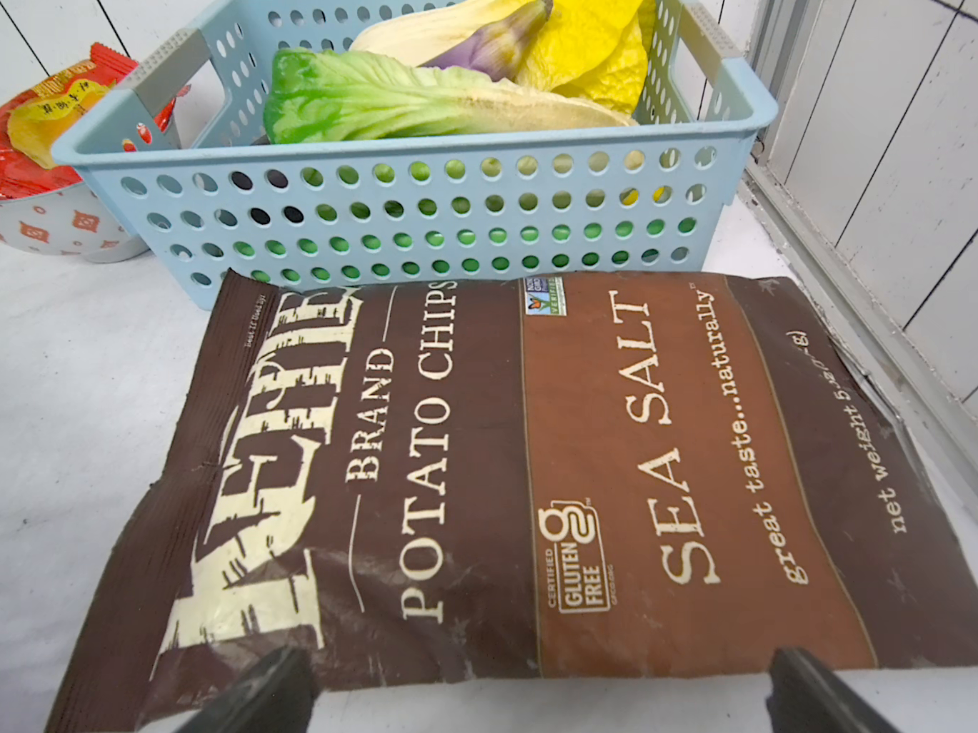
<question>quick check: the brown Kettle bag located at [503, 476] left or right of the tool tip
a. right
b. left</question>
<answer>b.</answer>
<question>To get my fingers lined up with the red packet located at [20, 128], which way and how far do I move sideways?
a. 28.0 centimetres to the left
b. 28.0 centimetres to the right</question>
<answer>a.</answer>
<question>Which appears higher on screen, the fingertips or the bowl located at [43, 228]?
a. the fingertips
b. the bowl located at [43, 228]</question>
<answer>b.</answer>
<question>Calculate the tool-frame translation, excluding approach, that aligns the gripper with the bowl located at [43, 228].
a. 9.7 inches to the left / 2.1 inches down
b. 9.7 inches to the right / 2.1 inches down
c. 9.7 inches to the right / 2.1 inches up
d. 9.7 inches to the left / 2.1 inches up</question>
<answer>d.</answer>
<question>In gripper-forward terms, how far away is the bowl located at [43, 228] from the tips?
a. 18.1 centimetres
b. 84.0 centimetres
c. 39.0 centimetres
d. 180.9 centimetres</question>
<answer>a.</answer>
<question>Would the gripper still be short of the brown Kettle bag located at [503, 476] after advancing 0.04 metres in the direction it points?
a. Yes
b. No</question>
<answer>a.</answer>
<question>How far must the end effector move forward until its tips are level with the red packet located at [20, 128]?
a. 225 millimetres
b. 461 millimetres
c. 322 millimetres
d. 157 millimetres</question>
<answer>a.</answer>
